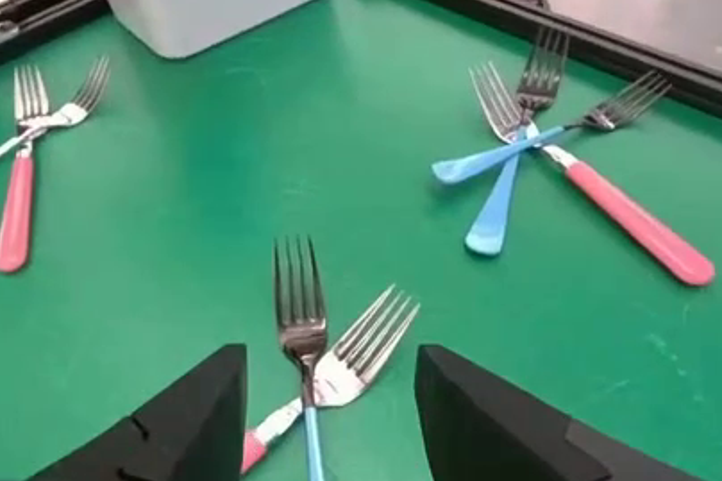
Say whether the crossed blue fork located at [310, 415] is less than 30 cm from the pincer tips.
Yes.
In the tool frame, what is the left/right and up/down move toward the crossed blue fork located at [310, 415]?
0.3 cm right, 10.5 cm down.
